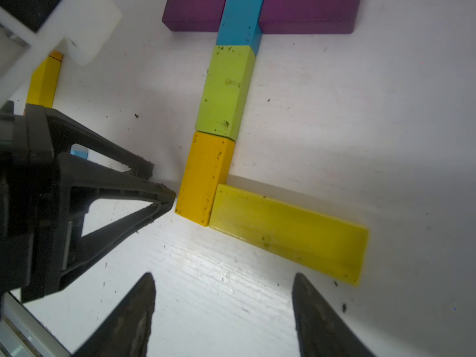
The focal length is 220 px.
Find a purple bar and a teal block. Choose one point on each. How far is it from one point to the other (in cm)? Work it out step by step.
Purple bar: at (311, 5), depth ~ 13.7 cm
Teal block: at (240, 30), depth ~ 15.5 cm
Gap across the image ~ 4.3 cm
Depth gap = 15.5 - 13.7 = 1.8 cm
Distance = sqrt(gap across the image**2 + depth gap**2) = sqrt(4.3**2 + 1.8**2) = 4.7 cm
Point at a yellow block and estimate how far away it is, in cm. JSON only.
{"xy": [319, 241], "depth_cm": 12.1}
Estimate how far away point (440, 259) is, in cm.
11.0
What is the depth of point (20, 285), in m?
0.093
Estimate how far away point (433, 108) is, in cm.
11.7
